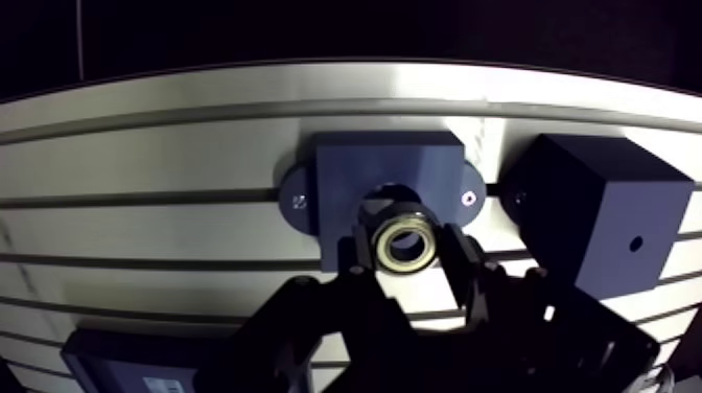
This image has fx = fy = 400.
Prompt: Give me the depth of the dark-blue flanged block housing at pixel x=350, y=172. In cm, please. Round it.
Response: 20 centimetres

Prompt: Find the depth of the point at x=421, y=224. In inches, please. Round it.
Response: 7 inches

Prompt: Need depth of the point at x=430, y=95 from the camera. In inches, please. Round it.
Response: 8 inches

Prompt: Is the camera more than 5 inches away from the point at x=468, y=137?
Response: yep

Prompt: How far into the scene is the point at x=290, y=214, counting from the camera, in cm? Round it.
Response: 23 centimetres

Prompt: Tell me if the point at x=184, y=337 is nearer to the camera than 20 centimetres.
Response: nope

